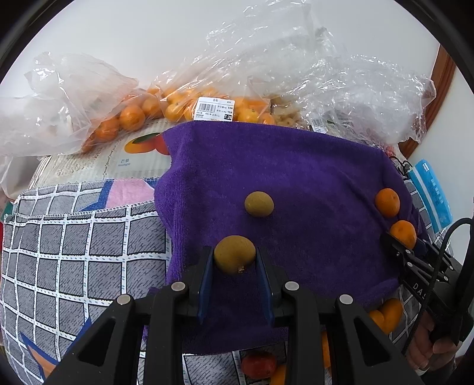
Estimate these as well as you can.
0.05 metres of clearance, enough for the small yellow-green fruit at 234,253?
Yes

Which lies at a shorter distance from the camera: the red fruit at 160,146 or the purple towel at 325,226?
purple towel

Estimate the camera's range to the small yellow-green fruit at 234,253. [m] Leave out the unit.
0.104

